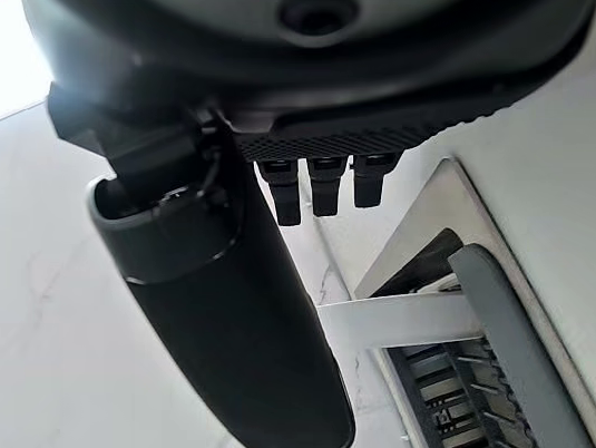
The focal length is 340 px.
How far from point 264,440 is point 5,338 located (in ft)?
2.360

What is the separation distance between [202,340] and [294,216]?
0.103 meters

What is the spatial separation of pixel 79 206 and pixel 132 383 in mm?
347

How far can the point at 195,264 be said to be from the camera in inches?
2.31

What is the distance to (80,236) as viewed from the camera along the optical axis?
602 mm

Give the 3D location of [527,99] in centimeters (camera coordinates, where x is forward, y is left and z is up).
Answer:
(10.8, -6.9, 3.7)

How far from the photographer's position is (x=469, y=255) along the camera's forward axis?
14.6cm

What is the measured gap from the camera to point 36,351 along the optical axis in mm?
541

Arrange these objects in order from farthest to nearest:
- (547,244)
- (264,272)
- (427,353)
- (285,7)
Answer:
(427,353) > (547,244) > (264,272) > (285,7)

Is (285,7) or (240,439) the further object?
(240,439)

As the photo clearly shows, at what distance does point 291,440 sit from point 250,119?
0.227 ft

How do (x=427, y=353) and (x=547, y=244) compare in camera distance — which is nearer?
(x=547, y=244)

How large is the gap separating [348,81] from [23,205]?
2.632 feet

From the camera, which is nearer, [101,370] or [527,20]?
[527,20]

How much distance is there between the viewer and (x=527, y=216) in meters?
0.124

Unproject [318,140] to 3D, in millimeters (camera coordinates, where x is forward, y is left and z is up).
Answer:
(77, -4, 19)

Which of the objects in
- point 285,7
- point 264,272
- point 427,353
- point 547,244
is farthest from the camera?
point 427,353

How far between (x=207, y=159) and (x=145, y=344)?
1.907 feet

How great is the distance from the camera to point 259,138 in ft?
0.212

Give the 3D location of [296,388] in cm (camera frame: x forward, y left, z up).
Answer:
(6.8, 0.0, -3.5)

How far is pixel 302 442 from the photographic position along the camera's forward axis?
0.242 ft

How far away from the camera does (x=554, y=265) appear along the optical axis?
12.0 centimetres

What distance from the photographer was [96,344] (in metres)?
0.540
